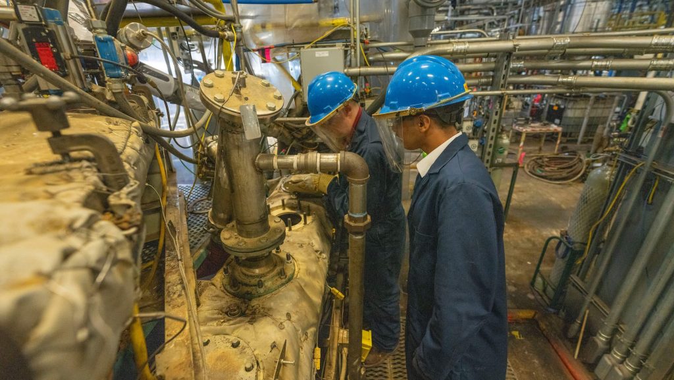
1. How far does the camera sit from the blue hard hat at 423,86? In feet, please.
3.2 feet
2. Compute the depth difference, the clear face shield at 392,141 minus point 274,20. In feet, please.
-2.7 feet
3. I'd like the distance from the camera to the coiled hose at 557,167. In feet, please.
13.5 feet
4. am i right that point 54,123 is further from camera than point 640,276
nope
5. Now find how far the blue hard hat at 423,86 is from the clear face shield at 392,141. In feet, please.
1.2 feet
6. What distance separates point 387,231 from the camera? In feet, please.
5.0 feet
